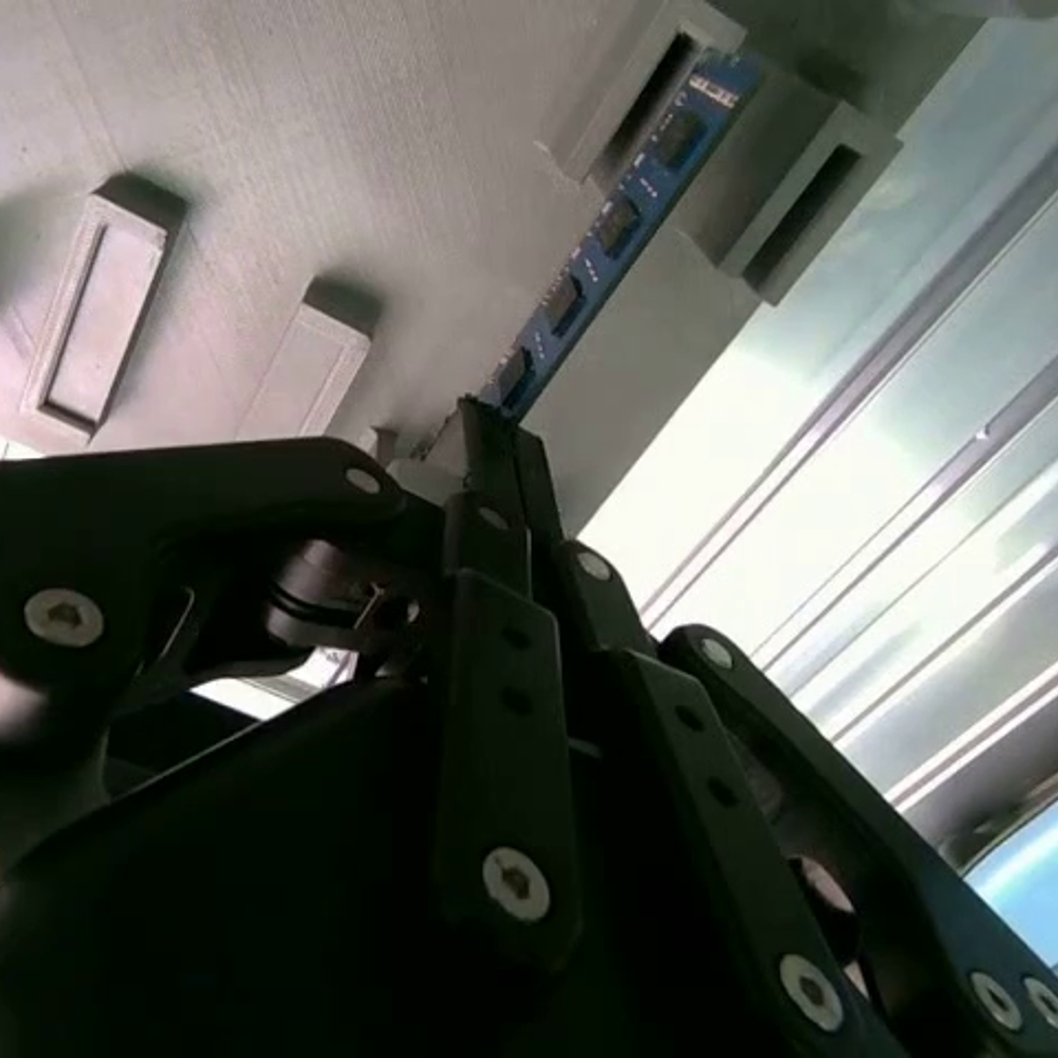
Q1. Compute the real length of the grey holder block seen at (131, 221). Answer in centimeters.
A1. approximately 5.9 centimeters

